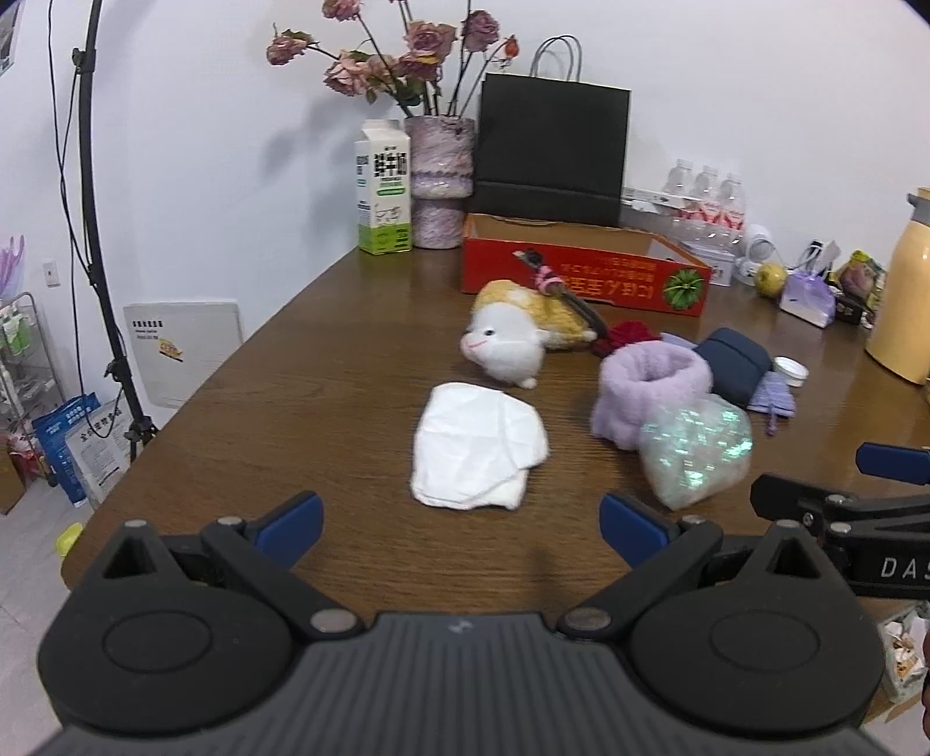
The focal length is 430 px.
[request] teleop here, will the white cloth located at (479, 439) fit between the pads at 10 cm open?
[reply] yes
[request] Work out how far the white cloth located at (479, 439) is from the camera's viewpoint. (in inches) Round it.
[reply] Relative to the camera, the white cloth located at (479, 439) sits at a depth of 10 in.
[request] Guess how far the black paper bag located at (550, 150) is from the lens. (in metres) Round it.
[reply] From the lens, the black paper bag located at (550, 150) is about 0.64 m away.
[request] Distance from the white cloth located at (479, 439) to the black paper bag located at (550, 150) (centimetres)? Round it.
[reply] The white cloth located at (479, 439) lies at a distance from the black paper bag located at (550, 150) of about 59 cm.
